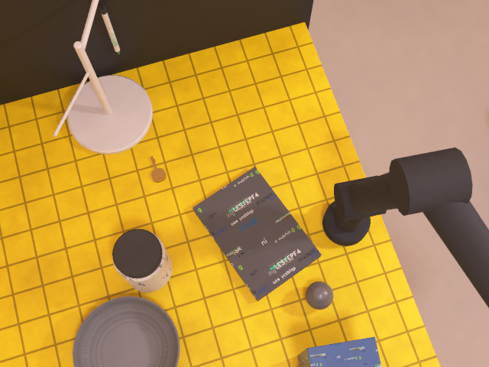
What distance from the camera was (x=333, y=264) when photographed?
109.5 cm

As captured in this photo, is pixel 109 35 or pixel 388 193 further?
pixel 109 35

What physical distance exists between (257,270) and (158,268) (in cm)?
18.5

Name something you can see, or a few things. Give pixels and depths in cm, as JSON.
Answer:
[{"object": "pen", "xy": [109, 29], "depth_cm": 105.6}, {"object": "jar", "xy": [142, 260], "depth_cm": 96.3}]

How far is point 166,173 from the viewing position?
114.8 centimetres

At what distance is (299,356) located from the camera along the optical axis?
3.344ft

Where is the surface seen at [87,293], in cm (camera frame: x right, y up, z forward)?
(-26.4, -18.5, 107.9)

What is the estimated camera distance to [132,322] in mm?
1060

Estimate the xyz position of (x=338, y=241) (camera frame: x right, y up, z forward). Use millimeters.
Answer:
(159, -97, 1082)

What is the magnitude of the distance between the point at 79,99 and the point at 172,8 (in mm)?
252

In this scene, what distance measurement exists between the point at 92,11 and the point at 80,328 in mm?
494

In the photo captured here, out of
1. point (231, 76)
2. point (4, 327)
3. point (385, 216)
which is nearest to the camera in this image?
point (4, 327)

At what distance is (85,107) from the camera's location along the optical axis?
3.848 feet

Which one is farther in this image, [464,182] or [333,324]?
[333,324]

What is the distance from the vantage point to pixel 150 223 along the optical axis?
111.8 cm

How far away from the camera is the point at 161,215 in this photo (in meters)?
1.12

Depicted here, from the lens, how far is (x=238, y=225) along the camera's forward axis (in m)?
1.10

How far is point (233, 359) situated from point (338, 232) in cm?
27.1
